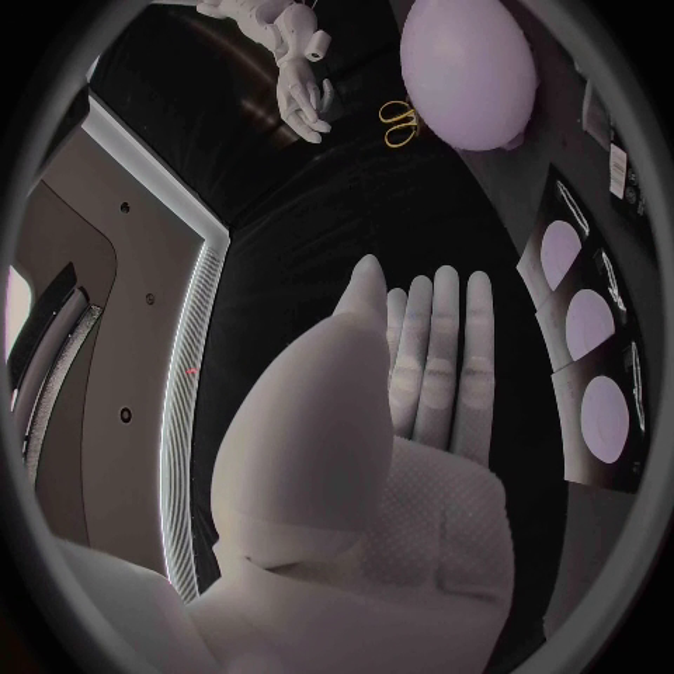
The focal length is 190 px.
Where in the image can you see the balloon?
[468, 72]

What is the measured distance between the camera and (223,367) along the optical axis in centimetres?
106.2

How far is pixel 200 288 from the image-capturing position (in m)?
1.277

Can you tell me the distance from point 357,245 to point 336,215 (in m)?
0.230

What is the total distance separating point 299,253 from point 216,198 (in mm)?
1077

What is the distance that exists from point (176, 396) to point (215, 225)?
3.947 feet

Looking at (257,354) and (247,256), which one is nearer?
(257,354)

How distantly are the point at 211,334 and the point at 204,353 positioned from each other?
13.4cm

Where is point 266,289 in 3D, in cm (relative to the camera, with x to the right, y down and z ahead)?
(-41.7, -21.9, 102.6)

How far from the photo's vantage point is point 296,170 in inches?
46.74

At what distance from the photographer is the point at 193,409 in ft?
3.739

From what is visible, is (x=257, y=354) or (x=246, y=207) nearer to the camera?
(x=257, y=354)

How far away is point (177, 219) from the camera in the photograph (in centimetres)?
105.6

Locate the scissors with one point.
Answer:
[399, 125]

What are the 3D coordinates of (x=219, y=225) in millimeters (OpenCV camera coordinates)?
(-1097, -826, 1435)

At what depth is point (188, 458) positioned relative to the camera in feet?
3.382

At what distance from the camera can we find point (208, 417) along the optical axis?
1039mm

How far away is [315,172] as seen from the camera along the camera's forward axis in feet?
3.656
